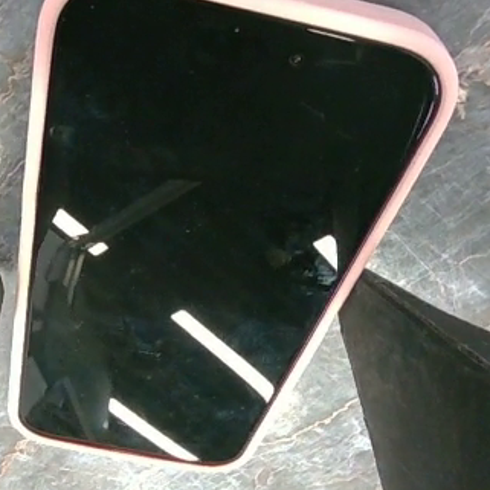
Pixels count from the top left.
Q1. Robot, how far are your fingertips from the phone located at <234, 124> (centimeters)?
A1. approximately 5.1 cm

